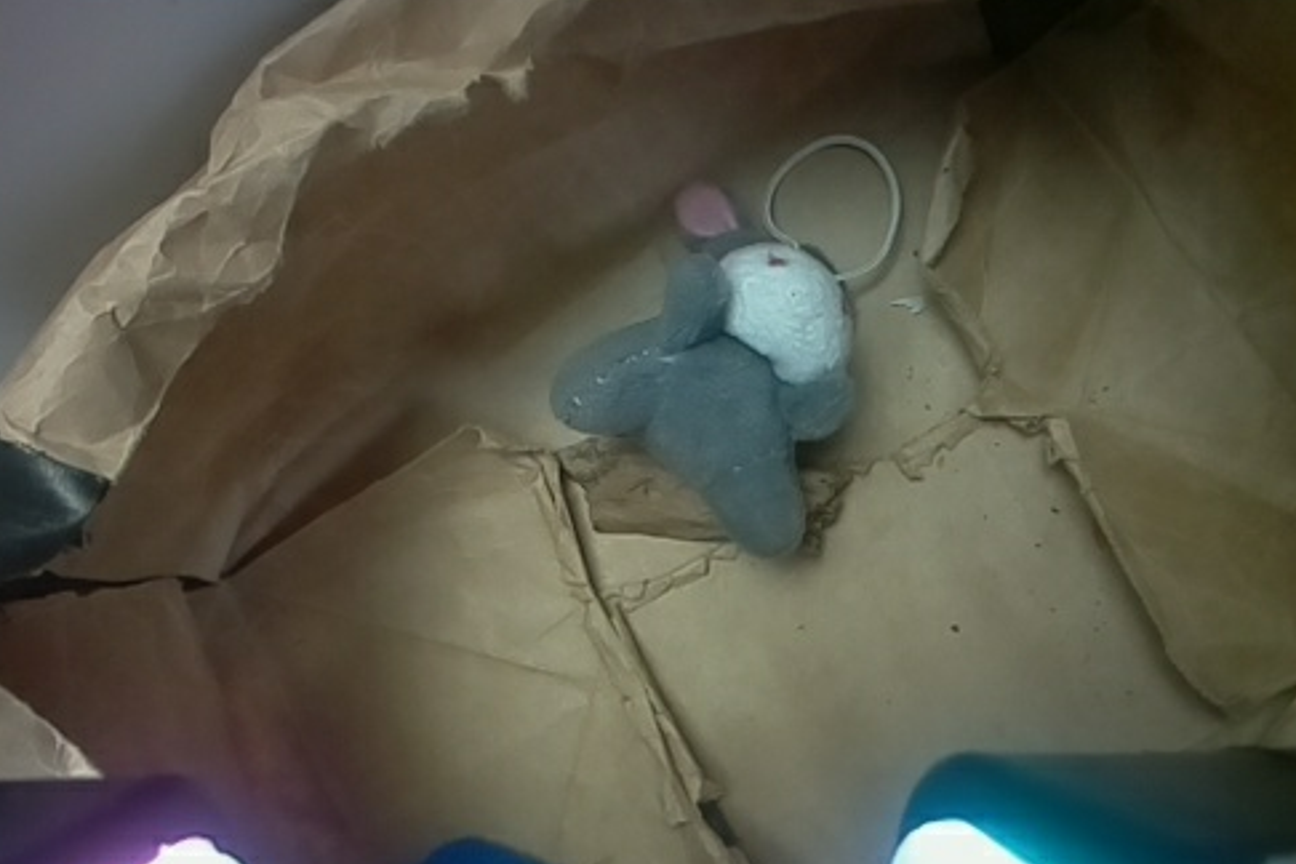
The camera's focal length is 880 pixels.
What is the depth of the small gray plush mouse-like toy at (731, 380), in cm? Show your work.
Physical size ≈ 4.9 cm
Endpoints: (669, 471), (815, 260)
Size in pixels = √((815 − 669)² + (471 − 260)²) = 257 px
Depth = focal length × physical size ÷ size in pixels = 880 × 4.9 ÷ 257 = 16.8 cm
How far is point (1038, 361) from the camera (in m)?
0.18
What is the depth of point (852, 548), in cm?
19.8
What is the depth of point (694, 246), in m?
0.20
